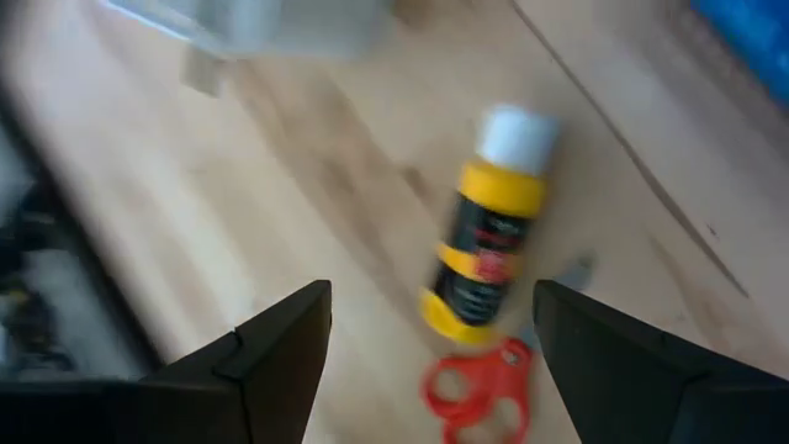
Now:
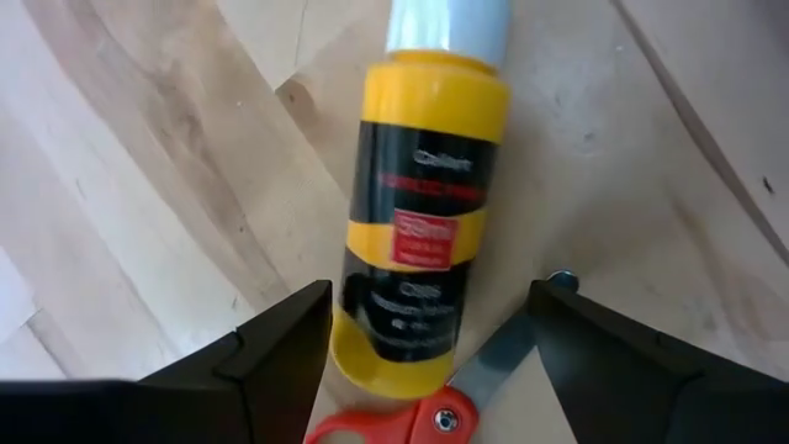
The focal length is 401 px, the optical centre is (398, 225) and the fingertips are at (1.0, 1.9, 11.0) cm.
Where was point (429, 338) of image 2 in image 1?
[486, 315]
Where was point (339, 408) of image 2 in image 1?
[441, 356]
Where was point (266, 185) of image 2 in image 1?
[395, 224]
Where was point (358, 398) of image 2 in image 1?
[451, 351]
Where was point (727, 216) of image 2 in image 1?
[685, 248]
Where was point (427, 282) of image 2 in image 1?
[489, 286]
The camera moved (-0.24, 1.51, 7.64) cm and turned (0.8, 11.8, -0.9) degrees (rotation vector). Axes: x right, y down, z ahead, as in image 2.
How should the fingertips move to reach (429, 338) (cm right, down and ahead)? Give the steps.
Same point in image 1: (486, 315)
Lens distortion: small, but the point shifts too little to triangulate reliably
Estimated depth ≈ 9.0 cm
Right of the camera = (x - centre x) × depth / focal length = (429 - 398) × 9.0 / 401 = 0.7 cm
Down from the camera = (y - centre y) × depth / focal length = (338 - 225) × 9.0 / 401 = 2.5 cm
Offset = (right, down, depth) - fingertips = (0.7, 2.5, 9.0) - (1.0, 1.9, 11.0) = (-0.3, 0.6, -2.0) cm
If I closed now, would that point be between the fingertips? yes
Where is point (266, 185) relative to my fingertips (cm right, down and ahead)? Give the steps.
Same point in image 1: (395, 224)
Lens distortion: small
Corrected for the turn = (395, 224) rotated by (-0.8, -11.8, 0.9) degrees = (311, 229)
Parallax in x = 311 - 266 = 45 px
Pixels from centre = 311 - 398 = -87 px
Depth = (focal length × move right - pixels from centre × move ahead) / parallax = (401 × (-0.24) - (-87) × 7.64) / 45 = (-96.24 - (-664.68)) / 45 = 568.44 / 45 = 12.6 cm
Right of the camera = (x - centre x) × depth / focal length = (266 - 398) × 12.6 / 401 = -4.1 cm
Down from the camera = (y - centre y) × depth / focal length = (185 - 225) × 12.6 / 401 = -1.3 cm
Offset = (right, down, depth) - fingertips = (-4.1, -1.3, 12.6) - (1.0, 1.9, 11.0) = (-5.1, -3.2, 1.6) cm
If I closed now, would that point be between the fingertips? no
